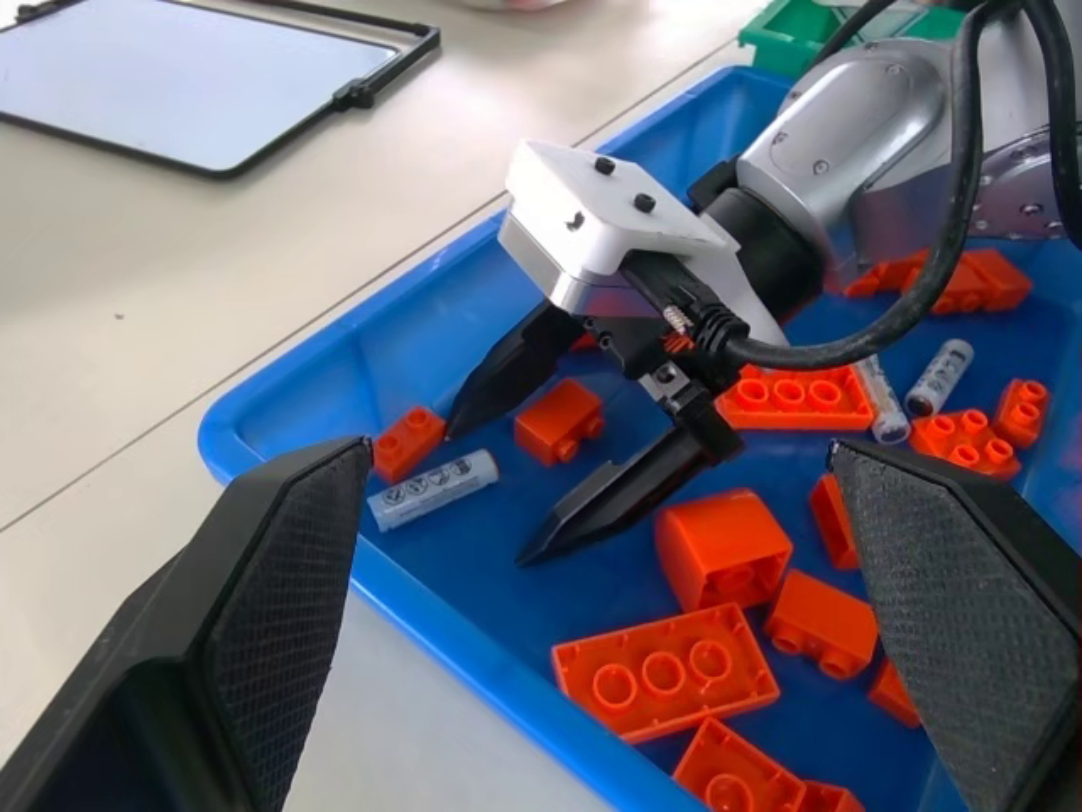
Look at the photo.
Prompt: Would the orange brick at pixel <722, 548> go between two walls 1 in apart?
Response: No

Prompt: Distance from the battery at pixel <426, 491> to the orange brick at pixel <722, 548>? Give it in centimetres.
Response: Around 10.0 cm, point to point.

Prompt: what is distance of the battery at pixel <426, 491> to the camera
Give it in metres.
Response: The depth is 0.232 m.

